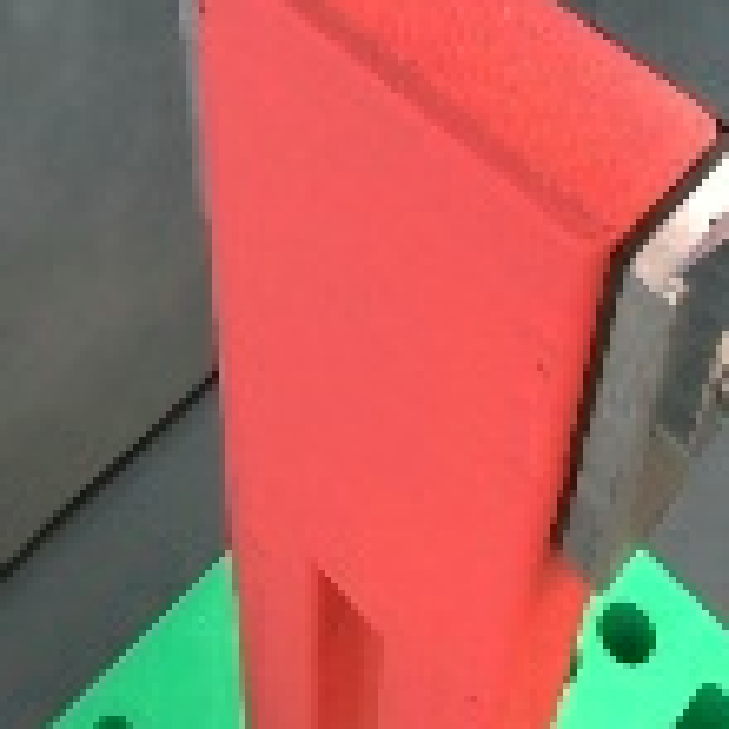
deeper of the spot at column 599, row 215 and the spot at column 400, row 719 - The spot at column 400, row 719.
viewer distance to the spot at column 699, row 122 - 12.0 cm.
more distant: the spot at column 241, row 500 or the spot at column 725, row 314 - The spot at column 241, row 500.
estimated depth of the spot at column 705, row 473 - 49.3 cm.
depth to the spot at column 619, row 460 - 12.2 cm.
